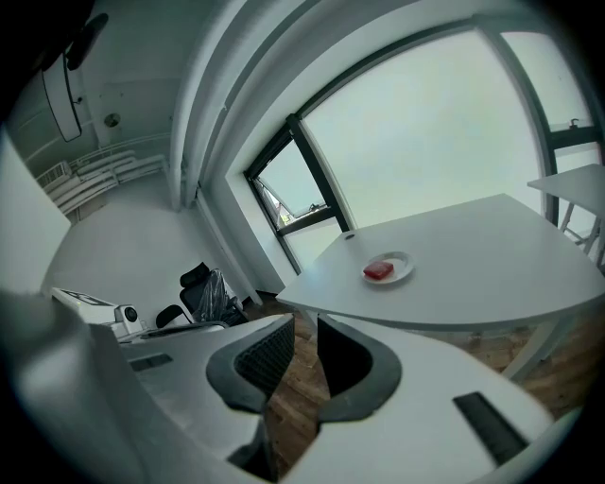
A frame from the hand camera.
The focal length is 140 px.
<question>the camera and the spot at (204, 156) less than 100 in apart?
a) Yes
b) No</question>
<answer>a</answer>
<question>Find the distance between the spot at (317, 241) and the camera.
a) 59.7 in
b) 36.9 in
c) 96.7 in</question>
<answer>a</answer>
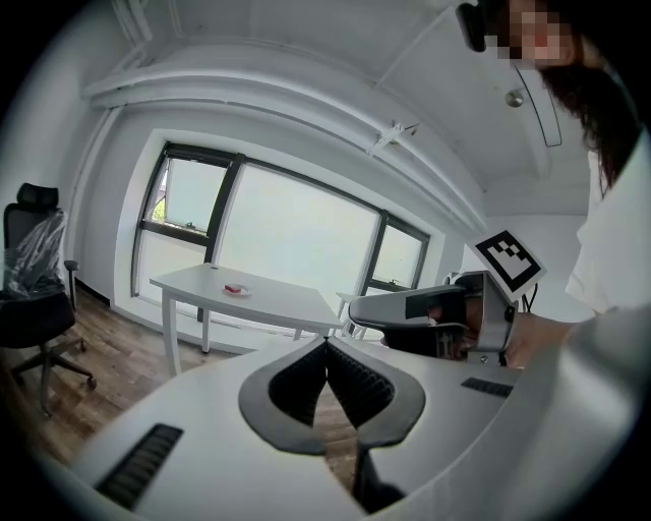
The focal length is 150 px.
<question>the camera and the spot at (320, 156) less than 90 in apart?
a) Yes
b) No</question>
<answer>a</answer>
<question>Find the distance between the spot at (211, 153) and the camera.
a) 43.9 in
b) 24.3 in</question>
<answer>a</answer>
